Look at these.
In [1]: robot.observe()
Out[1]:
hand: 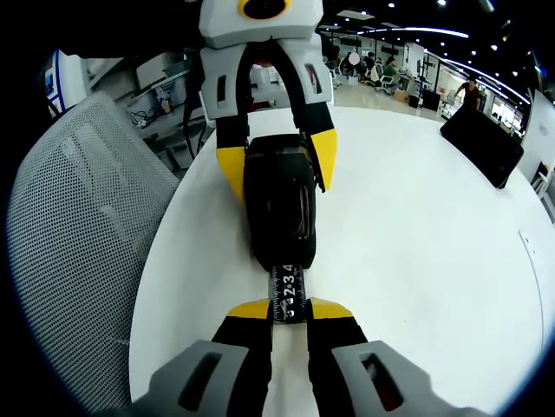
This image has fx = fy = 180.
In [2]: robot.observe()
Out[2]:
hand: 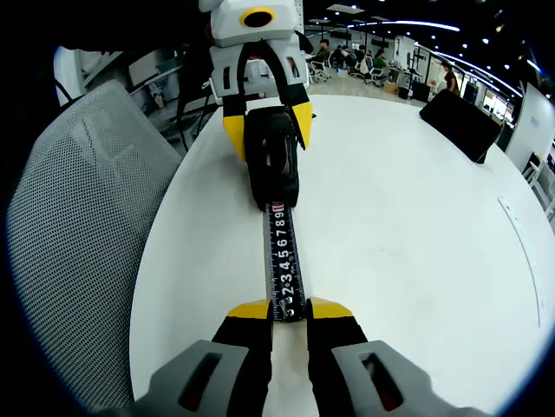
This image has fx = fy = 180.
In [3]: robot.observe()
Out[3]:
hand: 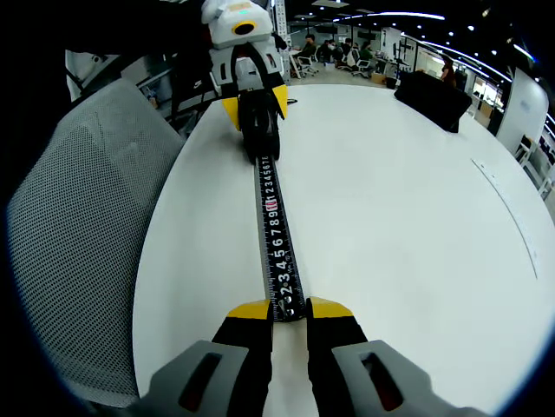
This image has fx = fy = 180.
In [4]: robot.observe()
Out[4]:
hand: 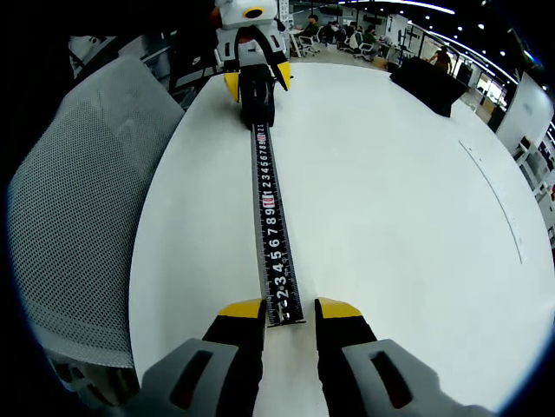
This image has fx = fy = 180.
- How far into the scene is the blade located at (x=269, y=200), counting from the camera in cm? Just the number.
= 16.9
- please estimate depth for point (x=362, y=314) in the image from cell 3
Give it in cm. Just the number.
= 11.5
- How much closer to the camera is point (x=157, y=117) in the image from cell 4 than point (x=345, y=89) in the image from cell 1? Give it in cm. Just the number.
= 305.6
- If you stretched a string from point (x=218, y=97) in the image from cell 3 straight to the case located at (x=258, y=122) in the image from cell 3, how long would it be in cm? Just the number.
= 90.2
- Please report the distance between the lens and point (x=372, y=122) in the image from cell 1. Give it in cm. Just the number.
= 33.8
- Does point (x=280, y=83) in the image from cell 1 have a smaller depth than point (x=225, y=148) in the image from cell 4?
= No
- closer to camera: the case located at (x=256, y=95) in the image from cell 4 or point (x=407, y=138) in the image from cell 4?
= case located at (x=256, y=95) in the image from cell 4
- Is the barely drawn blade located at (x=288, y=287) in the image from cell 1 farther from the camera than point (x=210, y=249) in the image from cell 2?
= No
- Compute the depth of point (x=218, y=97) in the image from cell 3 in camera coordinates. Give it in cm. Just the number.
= 83.4
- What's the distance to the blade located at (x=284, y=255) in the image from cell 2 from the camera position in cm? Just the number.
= 13.9
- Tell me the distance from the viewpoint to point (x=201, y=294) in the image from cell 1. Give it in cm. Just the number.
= 13.3
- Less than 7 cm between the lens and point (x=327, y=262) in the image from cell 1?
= No
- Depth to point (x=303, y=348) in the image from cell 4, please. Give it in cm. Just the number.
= 11.0
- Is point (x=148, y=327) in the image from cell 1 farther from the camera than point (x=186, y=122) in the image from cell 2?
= No
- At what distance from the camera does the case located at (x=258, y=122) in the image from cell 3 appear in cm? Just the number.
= 19.3
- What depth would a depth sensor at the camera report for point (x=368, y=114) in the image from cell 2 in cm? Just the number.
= 35.0
